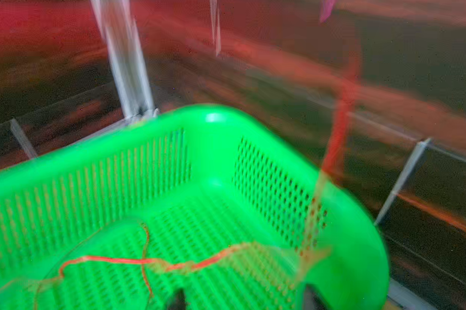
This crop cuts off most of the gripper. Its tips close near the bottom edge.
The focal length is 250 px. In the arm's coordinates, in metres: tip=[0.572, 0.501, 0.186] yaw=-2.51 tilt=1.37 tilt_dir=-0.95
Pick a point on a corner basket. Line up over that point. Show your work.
Corner basket: pixel (212, 116)
Going straight down, the gripper lands: below the picture
Offset right in the picture ~ -0.031 m
Offset up in the picture ~ 0.226 m
Picture right, in the arm's axes = (cos(yaw), sin(yaw)) = (cos(-2.51), sin(-2.51)) = (-0.807, -0.590)
Picture up, in the arm's axes = (-sin(yaw), cos(yaw)) = (0.590, -0.807)
Move = offset right * picture right + offset up * picture up = -0.031 * (-0.807, -0.590) + 0.226 * (0.590, -0.807) = (0.158, -0.164) m
Goal = tip + move = (0.572, 0.501) + (0.158, -0.164) = (0.730, 0.337) m
Length of the move = sqrt(0.158**2 + (-0.164)**2) = 0.228 m
Lined up before the move (within 0.02 m)? 0.228 >= 0.02, so no
